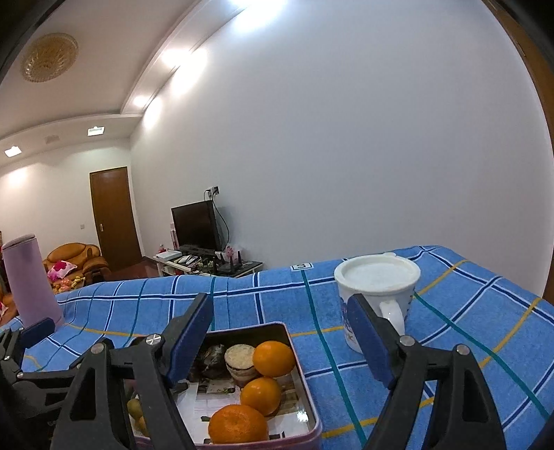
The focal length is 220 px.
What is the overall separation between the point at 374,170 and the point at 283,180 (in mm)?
599

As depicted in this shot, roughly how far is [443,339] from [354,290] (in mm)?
138

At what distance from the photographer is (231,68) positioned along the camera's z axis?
1.50 meters

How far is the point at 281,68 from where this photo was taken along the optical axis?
3.982ft

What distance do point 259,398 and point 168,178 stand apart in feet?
9.25

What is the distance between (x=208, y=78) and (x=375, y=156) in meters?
1.77

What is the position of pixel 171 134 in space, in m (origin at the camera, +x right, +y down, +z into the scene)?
(-1.315, -1.160, 2.289)

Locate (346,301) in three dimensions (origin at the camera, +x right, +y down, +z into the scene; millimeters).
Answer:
(73, 80, 206)

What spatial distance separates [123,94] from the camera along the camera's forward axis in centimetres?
224.9

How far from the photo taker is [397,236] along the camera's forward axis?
1004mm

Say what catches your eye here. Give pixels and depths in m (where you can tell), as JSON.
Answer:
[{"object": "white mug", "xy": [376, 295], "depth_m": 0.177}, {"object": "metal tin", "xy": [304, 383], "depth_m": 0.133}, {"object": "tall lilac flask", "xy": [30, 282]}]

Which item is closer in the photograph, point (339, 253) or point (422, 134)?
point (422, 134)

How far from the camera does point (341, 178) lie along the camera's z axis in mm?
1152

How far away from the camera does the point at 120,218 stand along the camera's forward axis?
3.56 metres

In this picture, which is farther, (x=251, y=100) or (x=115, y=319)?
(x=251, y=100)

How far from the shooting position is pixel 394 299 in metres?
0.17

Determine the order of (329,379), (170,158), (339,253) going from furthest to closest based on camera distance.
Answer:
(170,158)
(339,253)
(329,379)

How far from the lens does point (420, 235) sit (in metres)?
0.92
